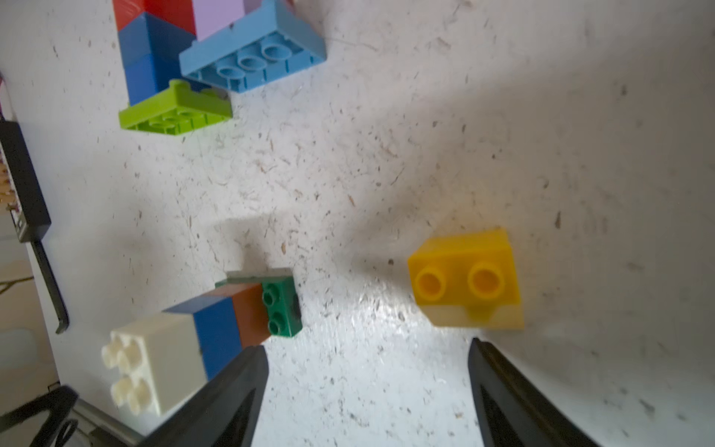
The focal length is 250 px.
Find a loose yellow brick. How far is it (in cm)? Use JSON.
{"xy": [464, 279], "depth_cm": 7.9}
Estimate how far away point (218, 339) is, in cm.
12.4
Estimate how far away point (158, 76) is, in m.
0.13
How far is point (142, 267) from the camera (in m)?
0.23
